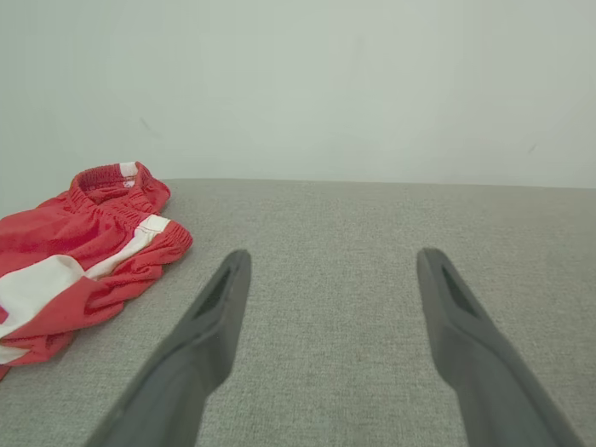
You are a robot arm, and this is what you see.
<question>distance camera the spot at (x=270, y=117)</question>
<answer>62.7 centimeters</answer>
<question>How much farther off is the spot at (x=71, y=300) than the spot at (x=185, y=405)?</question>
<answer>18.0 centimeters</answer>
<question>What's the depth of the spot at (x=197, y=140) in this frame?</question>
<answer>65.5 centimeters</answer>
